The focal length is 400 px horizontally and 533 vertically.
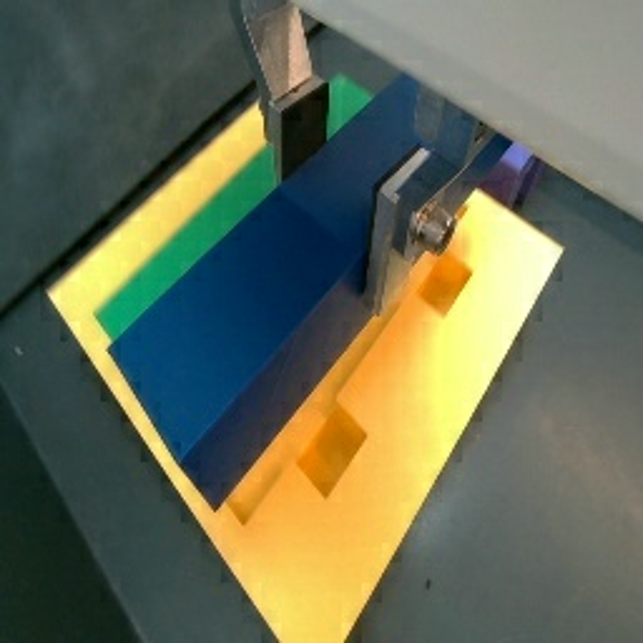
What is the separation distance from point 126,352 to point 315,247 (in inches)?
2.36

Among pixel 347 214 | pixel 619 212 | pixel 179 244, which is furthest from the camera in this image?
pixel 619 212

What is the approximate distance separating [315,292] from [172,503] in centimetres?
17.9

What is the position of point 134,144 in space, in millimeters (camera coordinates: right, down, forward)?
(-159, -119, 345)

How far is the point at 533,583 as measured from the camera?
8.56 inches

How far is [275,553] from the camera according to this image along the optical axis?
18.0 centimetres

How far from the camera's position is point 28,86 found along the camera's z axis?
0.303 m

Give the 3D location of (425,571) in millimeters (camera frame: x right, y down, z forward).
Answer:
(64, 106, 223)

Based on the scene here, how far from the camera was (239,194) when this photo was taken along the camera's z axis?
234 millimetres

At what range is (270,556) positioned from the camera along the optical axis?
180mm

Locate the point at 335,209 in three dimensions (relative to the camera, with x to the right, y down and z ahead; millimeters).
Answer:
(7, -29, 133)

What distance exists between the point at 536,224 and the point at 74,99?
1.266ft

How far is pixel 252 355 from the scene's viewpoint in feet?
0.359

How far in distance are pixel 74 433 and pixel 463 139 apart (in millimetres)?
278

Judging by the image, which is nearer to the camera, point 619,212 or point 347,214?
point 347,214

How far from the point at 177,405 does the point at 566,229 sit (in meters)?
0.329

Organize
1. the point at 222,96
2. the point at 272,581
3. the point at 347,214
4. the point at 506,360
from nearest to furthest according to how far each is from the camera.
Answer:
the point at 347,214 → the point at 272,581 → the point at 506,360 → the point at 222,96

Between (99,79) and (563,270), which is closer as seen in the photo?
(563,270)

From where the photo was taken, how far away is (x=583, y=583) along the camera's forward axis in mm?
216

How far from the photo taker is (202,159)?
0.288 metres

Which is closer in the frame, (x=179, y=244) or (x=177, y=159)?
(x=179, y=244)

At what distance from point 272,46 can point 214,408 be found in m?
0.082

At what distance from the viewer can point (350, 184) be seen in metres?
0.137
